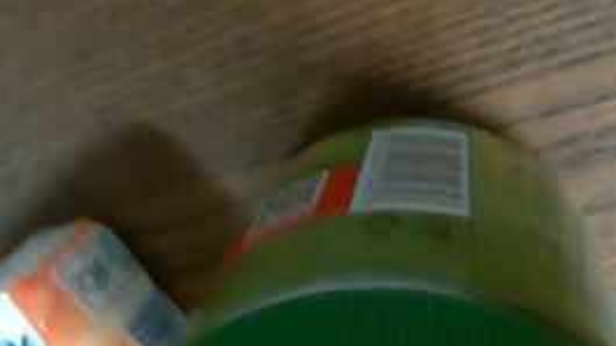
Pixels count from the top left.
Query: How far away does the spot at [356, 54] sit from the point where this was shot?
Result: The spot at [356, 54] lies at roughly 0.135 metres from the camera.
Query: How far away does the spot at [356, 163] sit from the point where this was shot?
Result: The spot at [356, 163] lies at roughly 0.111 metres from the camera.
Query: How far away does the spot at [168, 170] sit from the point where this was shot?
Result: The spot at [168, 170] lies at roughly 0.151 metres from the camera.
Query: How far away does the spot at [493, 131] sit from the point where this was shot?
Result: The spot at [493, 131] lies at roughly 0.135 metres from the camera.
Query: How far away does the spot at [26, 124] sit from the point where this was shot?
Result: The spot at [26, 124] lies at roughly 0.152 metres from the camera.
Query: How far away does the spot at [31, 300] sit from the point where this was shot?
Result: The spot at [31, 300] lies at roughly 0.139 metres from the camera.
